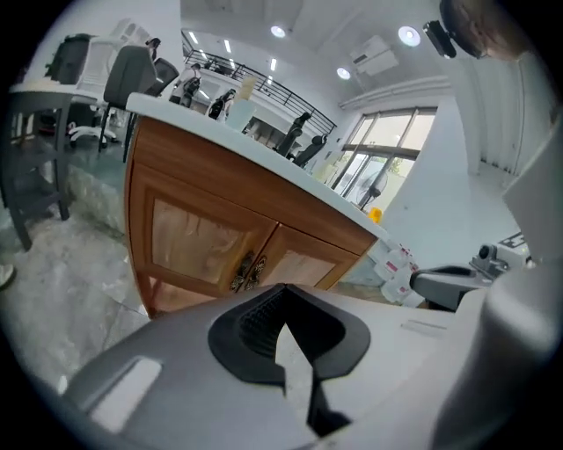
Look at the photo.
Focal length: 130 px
1. Find the depth of the spot at [371, 125]. Tell me briefly.
3.74 m, roughly.
2. From where the camera is, is the spot at [390, 192] the more distant one compared to the spot at [369, 112]?
No
3. Tell me how far into the scene the spot at [315, 124] sits, measured from the camera. Tell me briefly.
5.08 m from the camera.
